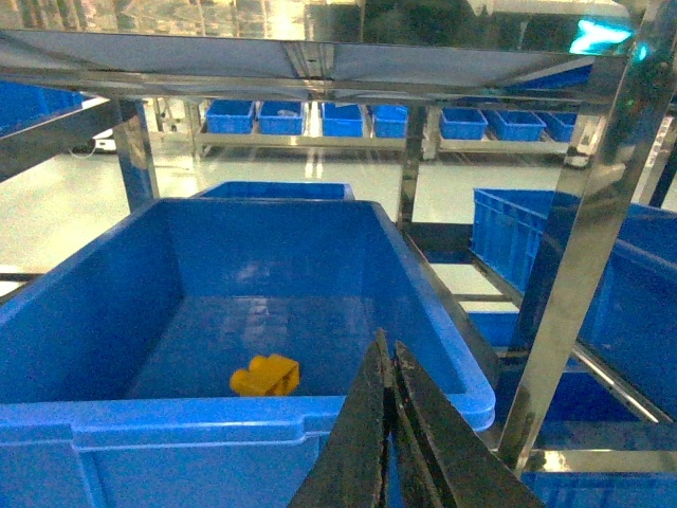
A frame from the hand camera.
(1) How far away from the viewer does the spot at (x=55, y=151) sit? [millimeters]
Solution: That's 740mm.
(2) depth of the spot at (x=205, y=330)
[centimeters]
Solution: Its depth is about 63.6cm.
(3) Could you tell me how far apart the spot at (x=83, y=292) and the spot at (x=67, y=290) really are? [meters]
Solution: Just about 0.027m.
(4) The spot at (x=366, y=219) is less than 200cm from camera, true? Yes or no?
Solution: yes
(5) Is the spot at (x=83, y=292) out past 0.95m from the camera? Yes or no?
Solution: no
